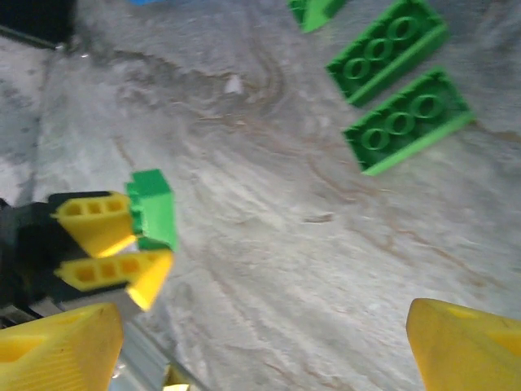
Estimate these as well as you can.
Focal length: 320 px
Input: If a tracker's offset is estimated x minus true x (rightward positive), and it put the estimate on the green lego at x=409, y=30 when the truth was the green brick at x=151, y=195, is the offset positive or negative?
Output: positive
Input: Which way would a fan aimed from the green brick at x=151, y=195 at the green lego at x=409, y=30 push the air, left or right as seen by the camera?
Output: right
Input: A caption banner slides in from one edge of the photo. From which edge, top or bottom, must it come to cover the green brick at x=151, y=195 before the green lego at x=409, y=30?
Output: bottom
